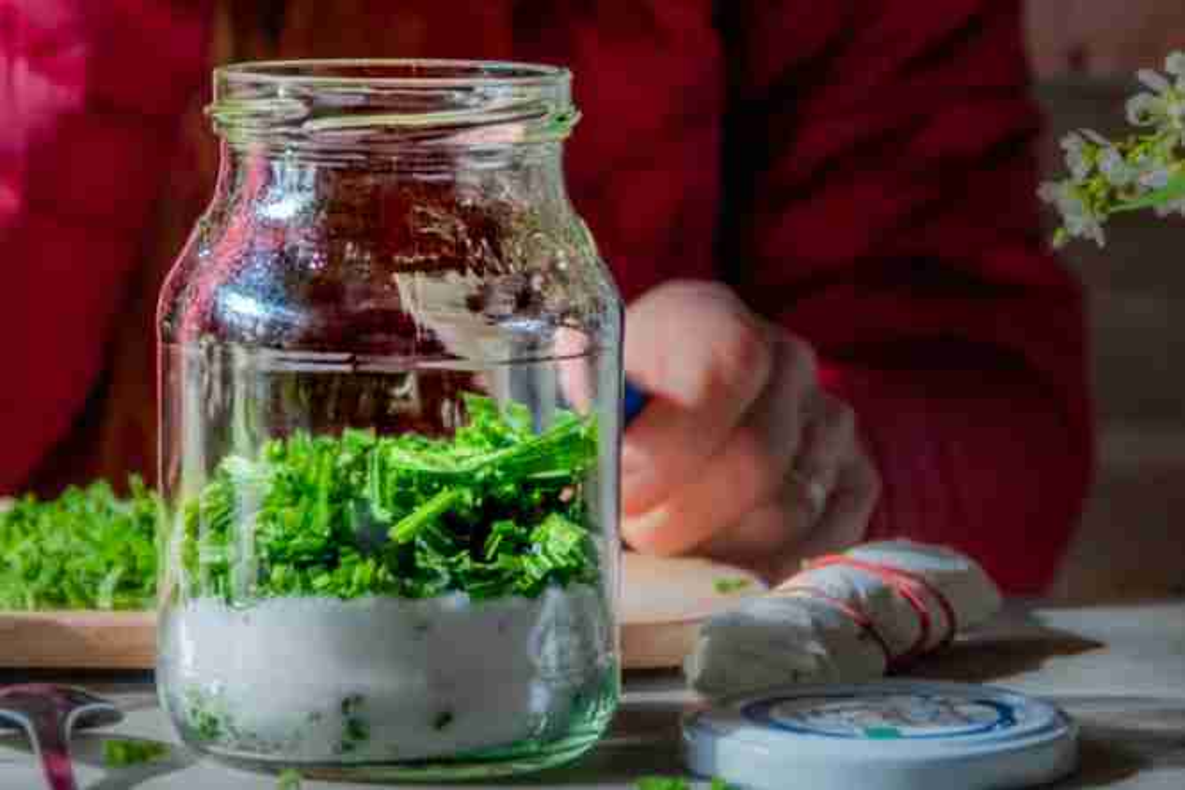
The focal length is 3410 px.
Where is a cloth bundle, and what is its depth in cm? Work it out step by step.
Pixel: (844, 620)
Endpoints: (684, 666), (986, 577)
Apparent size = √((986 − 684)² + (666 − 577)²) = 315 px
Actual size ≈ 8.0 cm
Depth = focal length × actual size ÷ apparent size = 3410 × 8.0 ÷ 315 = 86.6 cm
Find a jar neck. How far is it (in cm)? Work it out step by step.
Pixel: (383, 178)
Endpoints: (219, 185), (561, 175)
Apparent size = √((561 − 219)² + (185 − 175)²) = 342 px
Actual size ≈ 7.9 cm
Depth = focal length × actual size ÷ apparent size = 3410 × 7.9 ÷ 342 = 78.8 cm
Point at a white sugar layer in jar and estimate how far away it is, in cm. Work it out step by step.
Pixel: (383, 675)
Endpoints: (166, 682), (611, 664)
Apparent size = √((611 − 166)² + (682 − 664)²) = 445 px
Actual size ≈ 9.8 cm
Depth = focal length × actual size ÷ apparent size = 3410 × 9.8 ÷ 445 = 75.1 cm
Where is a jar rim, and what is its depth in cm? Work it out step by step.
Pixel: (392, 102)
Endpoints: (207, 109), (570, 102)
Apparent size = √((570 − 207)² + (109 − 102)²) = 363 px
Actual size ≈ 8.3 cm
Depth = focal length × actual size ÷ apparent size = 3410 × 8.3 ÷ 363 = 78.0 cm
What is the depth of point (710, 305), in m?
1.052
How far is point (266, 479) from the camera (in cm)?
77.1
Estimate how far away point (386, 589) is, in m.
0.747
